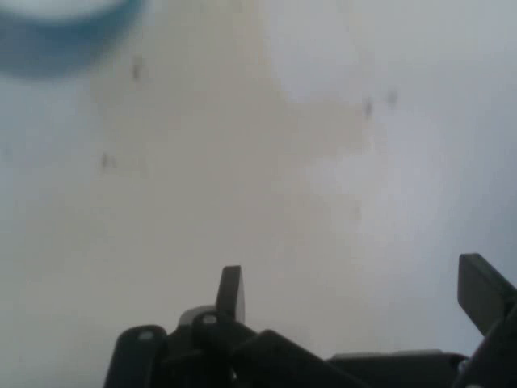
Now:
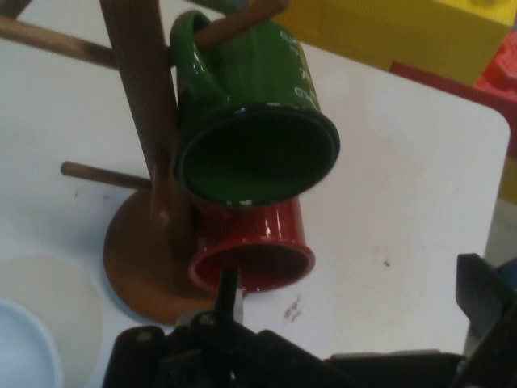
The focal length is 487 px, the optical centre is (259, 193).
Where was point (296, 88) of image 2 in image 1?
out of view
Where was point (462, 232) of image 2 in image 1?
out of view
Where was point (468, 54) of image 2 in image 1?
out of view
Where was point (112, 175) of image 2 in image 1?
out of view
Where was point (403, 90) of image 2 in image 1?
out of view
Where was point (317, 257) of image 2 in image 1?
out of view
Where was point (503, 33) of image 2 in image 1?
out of view
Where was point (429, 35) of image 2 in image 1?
out of view
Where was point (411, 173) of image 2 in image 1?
out of view
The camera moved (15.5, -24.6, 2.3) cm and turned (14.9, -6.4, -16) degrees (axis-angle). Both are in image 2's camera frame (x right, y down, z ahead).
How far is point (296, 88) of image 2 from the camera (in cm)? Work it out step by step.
In image 1: out of view, so can't triangulate
Depth by eye ≈ 25.2 cm
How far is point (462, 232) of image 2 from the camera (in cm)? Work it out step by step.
In image 1: out of view, so can't triangulate
Depth by eye ≈ 48.3 cm
